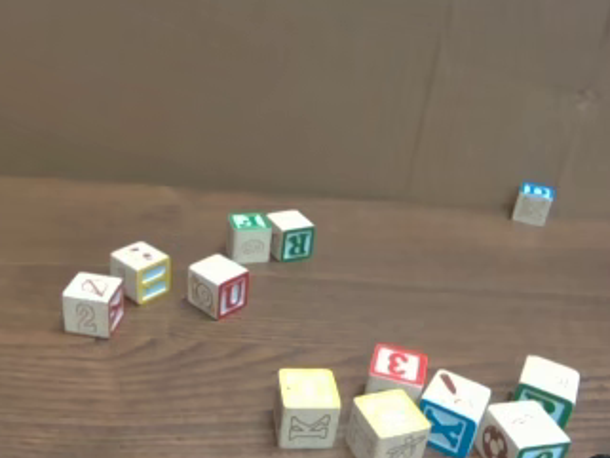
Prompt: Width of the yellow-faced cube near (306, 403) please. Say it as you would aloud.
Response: Three centimetres.

